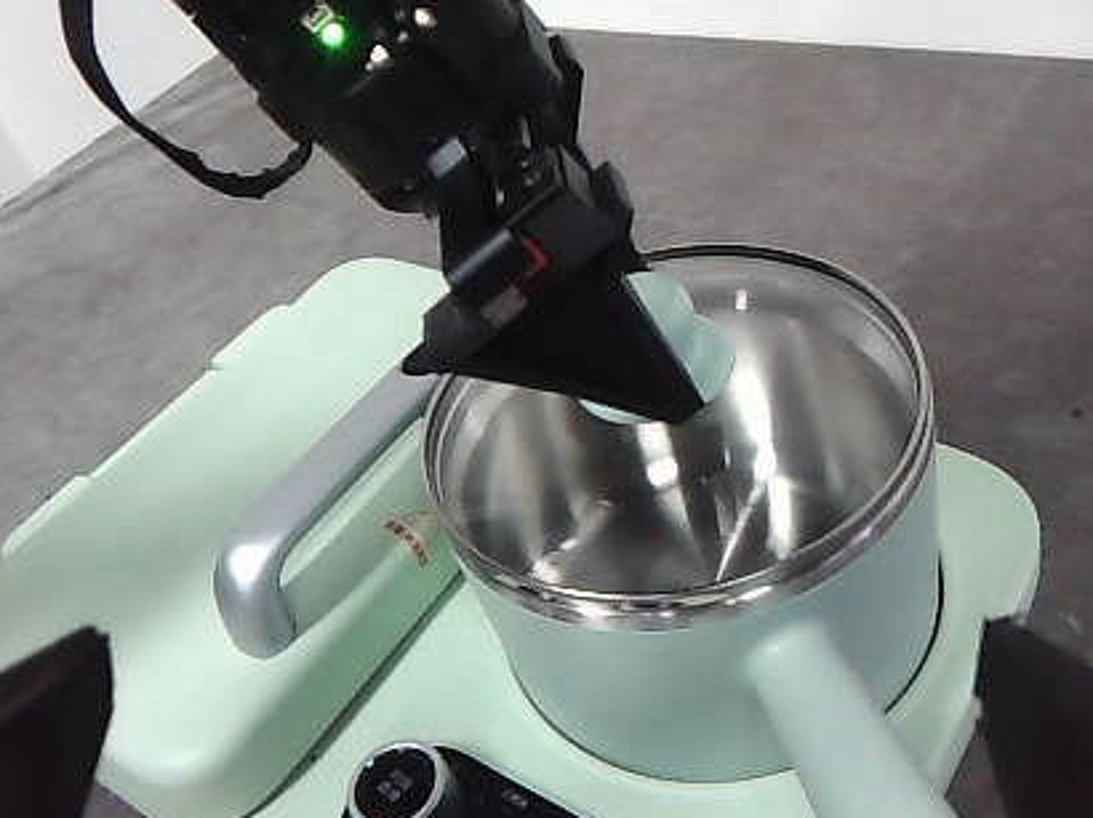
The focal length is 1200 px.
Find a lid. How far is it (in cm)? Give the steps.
Position in the image: (726, 510)
Edges: (479, 574), (903, 317)
Size in the image = √((903 - 479)² + (574 - 317)²) = 496 px
Real size ≈ 15.2 cm
Depth = focal length · real size / size in the image = 1200 · 15.2 / 496 = 36.8 cm
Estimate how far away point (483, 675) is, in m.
0.425
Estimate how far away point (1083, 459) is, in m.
0.502
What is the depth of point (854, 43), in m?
0.819
